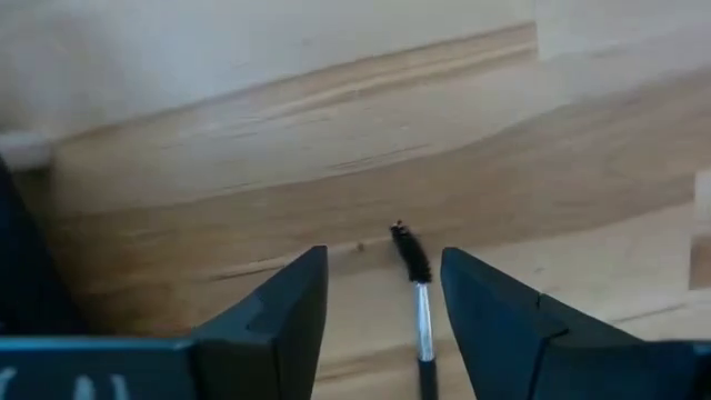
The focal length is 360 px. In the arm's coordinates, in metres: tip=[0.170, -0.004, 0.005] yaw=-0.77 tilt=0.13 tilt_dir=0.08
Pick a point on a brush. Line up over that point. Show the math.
Brush: pixel (408, 246)
Spot straight below the gripper: (382, 243)
Gap right in the picture ≈ 0.009 m
Gap up in the picture ≈ -0.001 m
Picture right, in the arm's axes = (cos(yaw), sin(yaw)) = (cos(-0.77), sin(-0.77)) = (0.718, -0.696)
Picture up, in the arm's axes = (-sin(yaw), cos(yaw)) = (0.696, 0.718)
Move = gap right × picture right + gap up × picture up = 0.009 × (0.718, -0.696) + (-0.001) × (0.696, 0.718) = (0.006, -0.007) m
Goal = tip + move = (0.170, -0.004) + (0.006, -0.007) = (0.176, -0.011) m
Distance to move = √(0.006² + (-0.007)²) = 0.009 m
Lined up before moving (within 0.02 m)? 0.009 < 0.02, so yes
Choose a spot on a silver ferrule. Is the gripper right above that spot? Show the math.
Silver ferrule: pixel (426, 348)
Spot straight below the gripper: (382, 243)
Gap right in the picture ≈ 0.019 m
Gap up in the picture ≈ -0.046 m
Picture right, in the arm's axes = (cos(yaw), sin(yaw)) = (cos(-0.77), sin(-0.77)) = (0.718, -0.696)
Picture up, in the arm's axes = (-sin(yaw), cos(yaw)) = (0.696, 0.718)
Move = gap right × picture right + gap up × picture up = 0.019 × (0.718, -0.696) + (-0.046) × (0.696, 0.718) = (-0.018, -0.046) m
Goal = tip + move = (0.170, -0.004) + (-0.018, -0.046) = (0.152, -0.050) m
Distance to move = √((-0.018)² + (-0.046)²) = 0.049 m
Lined up (within 0.02 m)? 0.049 ≥ 0.02, so no
